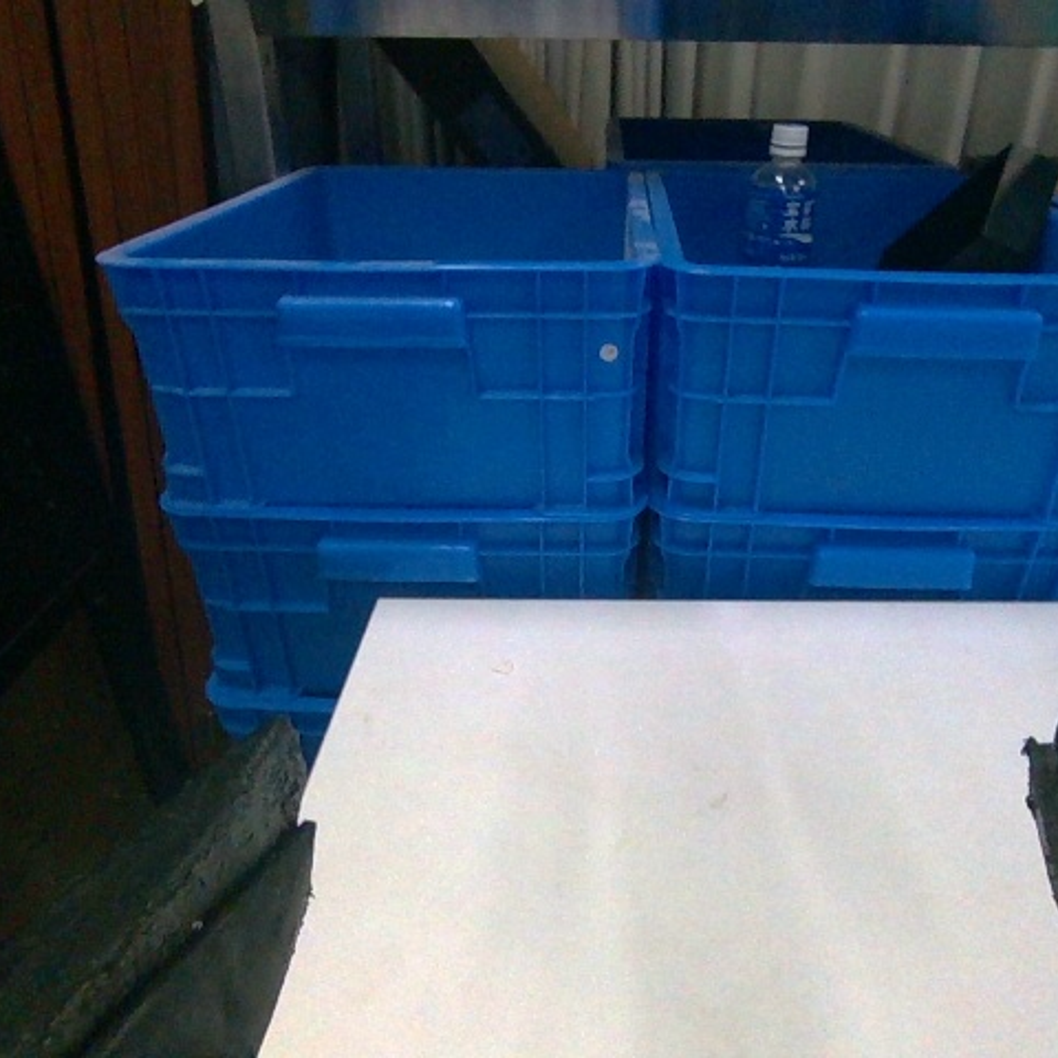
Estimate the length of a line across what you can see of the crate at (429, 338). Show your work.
Actual span ≈ 29.4 cm
Endpoints: (134, 334), (645, 342)
Span in pixels = √((645 − 134)² + (342 − 334)²) = 511 px
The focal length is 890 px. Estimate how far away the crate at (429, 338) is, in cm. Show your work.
Depth = focal length × actual span / span in pixels = 890 × 29.4 / 511 = 51.2 cm
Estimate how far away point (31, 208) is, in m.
0.83
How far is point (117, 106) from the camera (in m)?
0.81
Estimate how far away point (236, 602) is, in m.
0.60
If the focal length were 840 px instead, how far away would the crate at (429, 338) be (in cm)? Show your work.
Depth = focal length × actual span / span in pixels = 840 × 29.4 / 511 = 48.3 cm
